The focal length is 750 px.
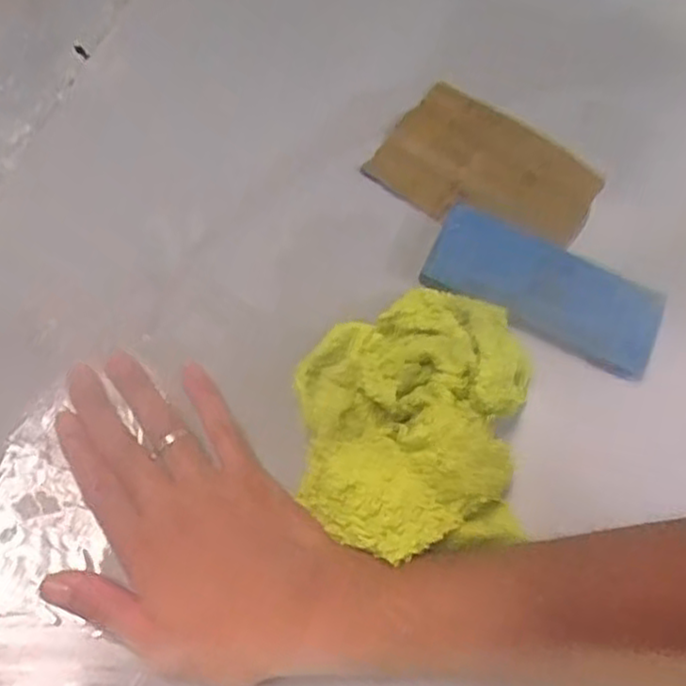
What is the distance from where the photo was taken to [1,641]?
1.157 ft

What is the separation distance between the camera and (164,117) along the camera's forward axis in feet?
1.573

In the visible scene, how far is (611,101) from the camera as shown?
587mm

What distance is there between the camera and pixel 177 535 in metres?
0.352

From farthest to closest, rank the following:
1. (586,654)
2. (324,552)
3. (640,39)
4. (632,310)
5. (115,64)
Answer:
(640,39)
(115,64)
(632,310)
(324,552)
(586,654)

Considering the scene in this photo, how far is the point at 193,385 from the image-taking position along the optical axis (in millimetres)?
398

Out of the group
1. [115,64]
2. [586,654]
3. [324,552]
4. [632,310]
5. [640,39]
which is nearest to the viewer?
[586,654]

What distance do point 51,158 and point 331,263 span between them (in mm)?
187

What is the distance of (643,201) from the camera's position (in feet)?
1.734

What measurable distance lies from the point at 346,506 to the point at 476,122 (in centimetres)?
28.8

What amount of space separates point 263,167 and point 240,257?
0.227 feet

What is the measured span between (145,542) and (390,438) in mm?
126

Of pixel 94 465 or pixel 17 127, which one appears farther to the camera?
pixel 17 127

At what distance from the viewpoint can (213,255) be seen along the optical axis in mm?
448

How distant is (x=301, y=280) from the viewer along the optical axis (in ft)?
1.503

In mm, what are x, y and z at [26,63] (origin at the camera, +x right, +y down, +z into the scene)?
(-206, -182, 485)

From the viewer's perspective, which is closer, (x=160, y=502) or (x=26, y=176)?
(x=160, y=502)

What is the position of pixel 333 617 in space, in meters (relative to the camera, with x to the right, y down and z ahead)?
(-0.004, 0.121, 0.328)

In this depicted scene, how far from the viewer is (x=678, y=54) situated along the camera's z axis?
2.240ft

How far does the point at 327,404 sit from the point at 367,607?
0.101 metres

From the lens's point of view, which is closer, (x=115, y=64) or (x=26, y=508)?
(x=26, y=508)

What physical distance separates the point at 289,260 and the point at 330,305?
0.139ft

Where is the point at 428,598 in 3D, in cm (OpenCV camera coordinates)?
(3.7, 10.9, 32.0)
